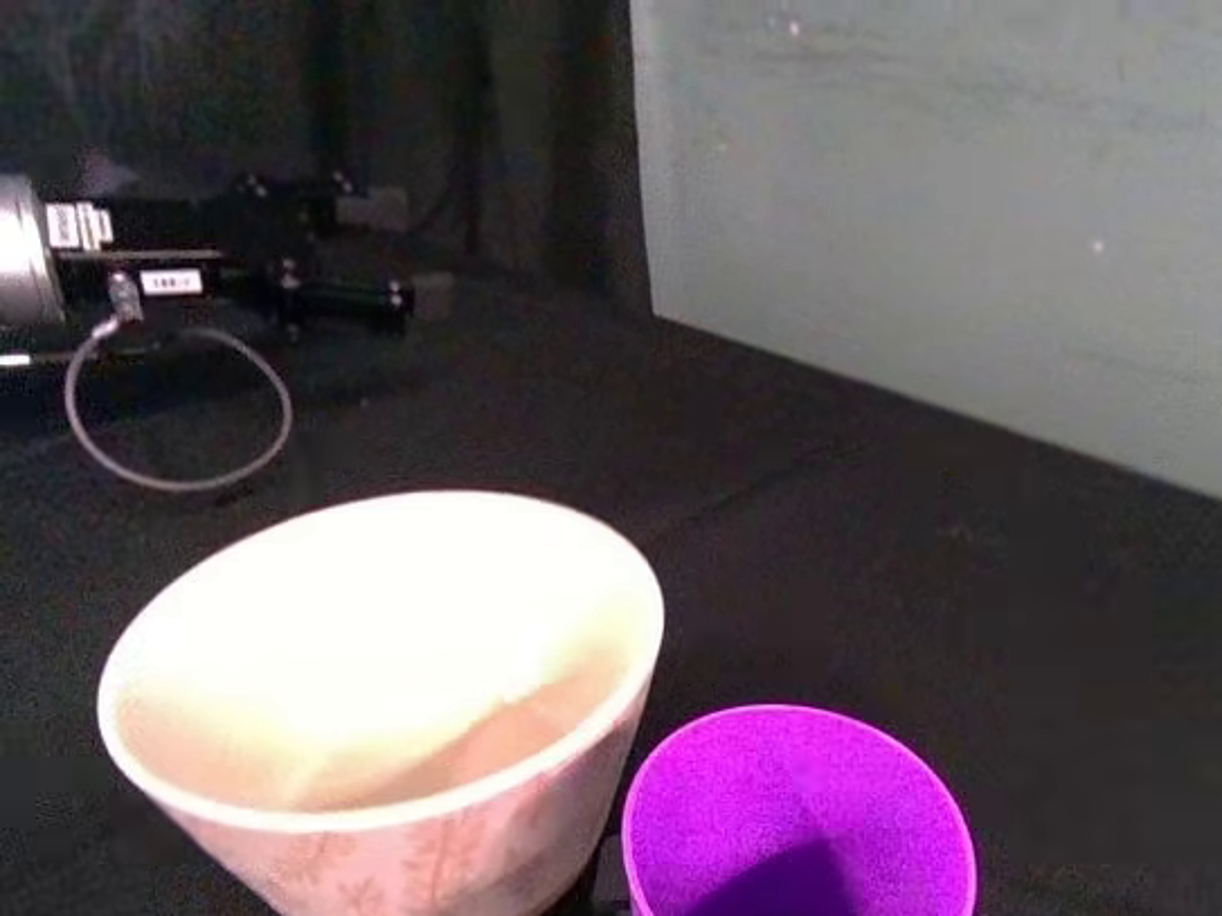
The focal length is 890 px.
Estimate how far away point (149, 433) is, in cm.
47.7
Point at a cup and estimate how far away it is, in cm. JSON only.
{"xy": [797, 869], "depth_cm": 16.9}
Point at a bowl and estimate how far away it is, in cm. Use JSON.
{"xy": [381, 707], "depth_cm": 27.9}
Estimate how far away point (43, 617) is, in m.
0.340
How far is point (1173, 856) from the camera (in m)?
0.263
